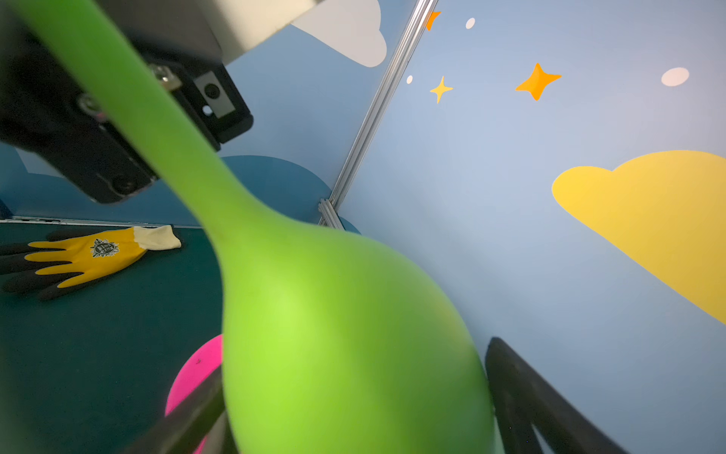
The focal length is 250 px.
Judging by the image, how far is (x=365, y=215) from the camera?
0.82 meters

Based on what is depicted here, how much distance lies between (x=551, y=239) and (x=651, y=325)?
0.14 meters

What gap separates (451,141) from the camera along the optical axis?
57.8 centimetres

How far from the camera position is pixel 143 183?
96 millimetres

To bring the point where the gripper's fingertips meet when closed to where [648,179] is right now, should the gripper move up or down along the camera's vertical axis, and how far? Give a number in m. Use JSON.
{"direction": "up", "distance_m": 0.090}

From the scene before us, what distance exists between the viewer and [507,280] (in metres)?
0.45

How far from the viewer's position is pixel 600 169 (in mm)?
365

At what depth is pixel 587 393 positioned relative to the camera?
352 mm

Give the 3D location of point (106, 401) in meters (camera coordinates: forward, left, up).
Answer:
(0.370, 0.374, -0.256)

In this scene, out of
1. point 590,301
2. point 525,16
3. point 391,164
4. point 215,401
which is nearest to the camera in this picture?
point 215,401

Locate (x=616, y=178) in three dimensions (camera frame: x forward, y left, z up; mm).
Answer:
(350, -348, 44)

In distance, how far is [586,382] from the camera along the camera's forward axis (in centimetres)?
35.3

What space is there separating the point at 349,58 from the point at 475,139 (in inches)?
14.93

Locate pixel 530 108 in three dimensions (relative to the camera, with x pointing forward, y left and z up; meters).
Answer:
(0.450, -0.294, 0.171)

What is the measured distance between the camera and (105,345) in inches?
16.43

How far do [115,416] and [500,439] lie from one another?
528mm

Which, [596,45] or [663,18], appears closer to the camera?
[663,18]

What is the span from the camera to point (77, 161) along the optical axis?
83 mm

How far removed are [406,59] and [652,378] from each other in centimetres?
74.2

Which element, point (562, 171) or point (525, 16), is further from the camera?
point (525, 16)

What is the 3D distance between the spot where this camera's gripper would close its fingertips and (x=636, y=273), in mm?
418

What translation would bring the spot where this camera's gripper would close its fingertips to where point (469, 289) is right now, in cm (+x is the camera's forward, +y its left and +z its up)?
(41.2, -21.0, -9.2)

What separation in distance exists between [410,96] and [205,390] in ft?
2.43

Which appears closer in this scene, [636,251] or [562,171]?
[636,251]

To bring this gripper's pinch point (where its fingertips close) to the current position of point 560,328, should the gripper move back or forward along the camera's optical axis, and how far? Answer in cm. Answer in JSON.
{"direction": "forward", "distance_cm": 28.8}

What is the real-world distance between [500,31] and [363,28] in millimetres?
316

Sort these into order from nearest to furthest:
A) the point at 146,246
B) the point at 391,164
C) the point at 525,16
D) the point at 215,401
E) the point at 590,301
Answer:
the point at 215,401 < the point at 590,301 < the point at 525,16 < the point at 146,246 < the point at 391,164
